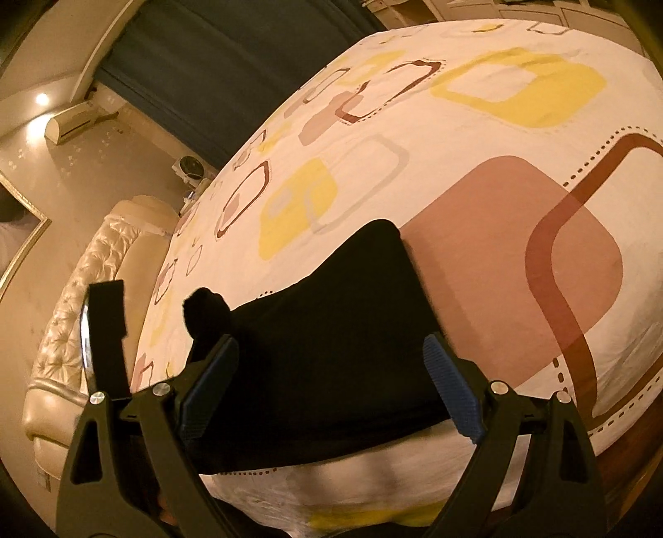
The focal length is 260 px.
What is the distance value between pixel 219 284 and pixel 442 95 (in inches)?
21.32

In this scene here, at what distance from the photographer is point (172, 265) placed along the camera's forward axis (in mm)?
1113

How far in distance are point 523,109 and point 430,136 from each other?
0.425 ft

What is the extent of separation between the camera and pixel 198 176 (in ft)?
7.961

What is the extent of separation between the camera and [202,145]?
100.14 inches

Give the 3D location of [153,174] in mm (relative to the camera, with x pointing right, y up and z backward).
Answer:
(-1920, 985, -2118)

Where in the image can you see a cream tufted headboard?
(78, 298)

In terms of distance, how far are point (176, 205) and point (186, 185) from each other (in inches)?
16.14

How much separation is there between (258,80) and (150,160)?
4.949 ft

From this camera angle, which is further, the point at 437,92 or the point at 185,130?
the point at 185,130

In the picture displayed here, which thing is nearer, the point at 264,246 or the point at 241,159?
the point at 264,246

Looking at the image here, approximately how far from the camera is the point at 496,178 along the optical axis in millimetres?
186

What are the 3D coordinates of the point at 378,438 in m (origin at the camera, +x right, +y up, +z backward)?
(0.032, -0.119, -0.144)

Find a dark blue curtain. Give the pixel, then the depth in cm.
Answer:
(232, 62), 189.6 cm

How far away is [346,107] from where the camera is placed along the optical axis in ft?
1.706

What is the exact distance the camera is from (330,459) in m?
0.166

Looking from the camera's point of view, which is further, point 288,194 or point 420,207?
point 288,194

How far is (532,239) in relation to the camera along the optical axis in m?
0.143

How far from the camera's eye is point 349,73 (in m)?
0.707
